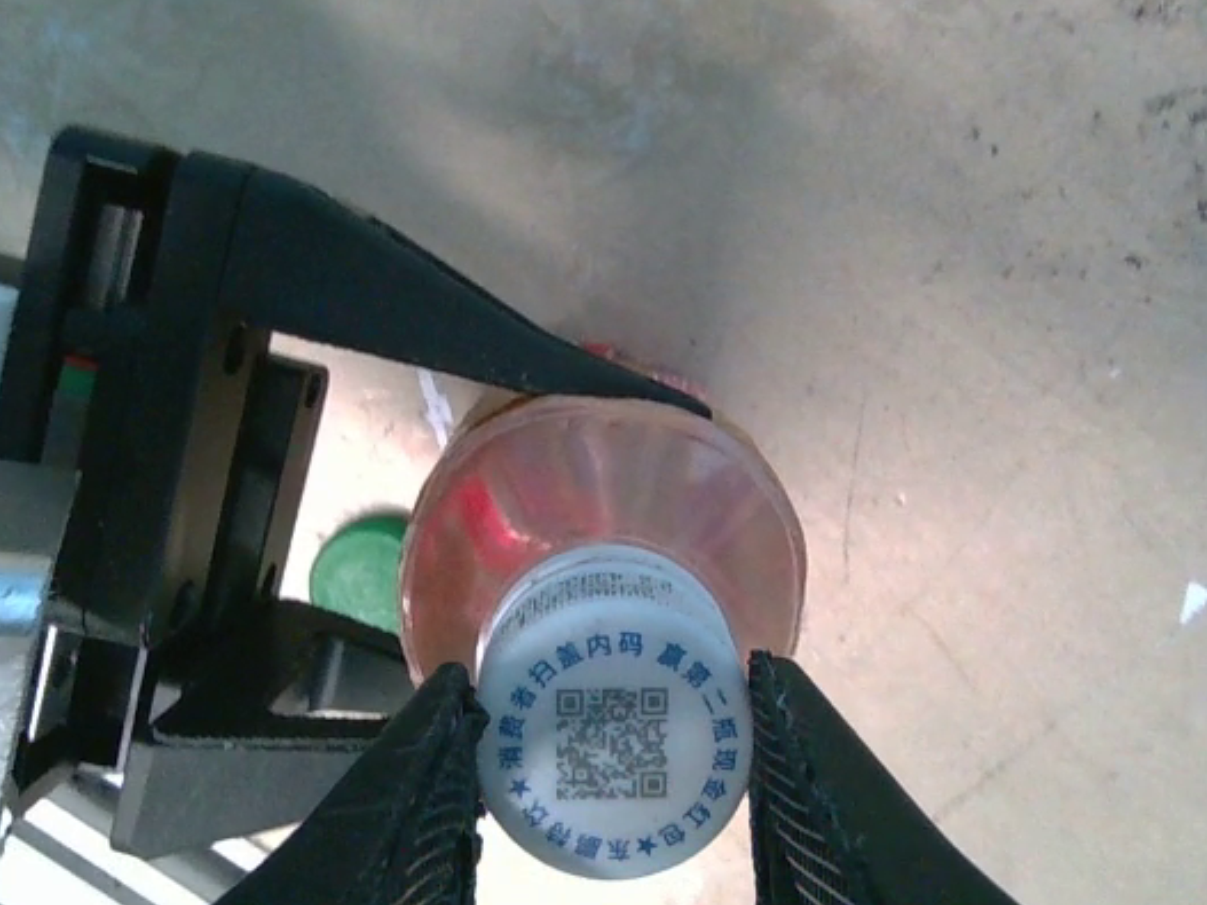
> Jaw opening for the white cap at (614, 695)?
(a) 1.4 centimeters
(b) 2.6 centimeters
(b)
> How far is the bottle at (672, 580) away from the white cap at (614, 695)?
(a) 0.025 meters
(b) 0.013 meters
(b)
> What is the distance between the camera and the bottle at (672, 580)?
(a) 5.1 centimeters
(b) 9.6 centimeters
(b)
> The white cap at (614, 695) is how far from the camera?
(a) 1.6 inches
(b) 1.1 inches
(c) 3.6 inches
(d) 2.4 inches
(c)
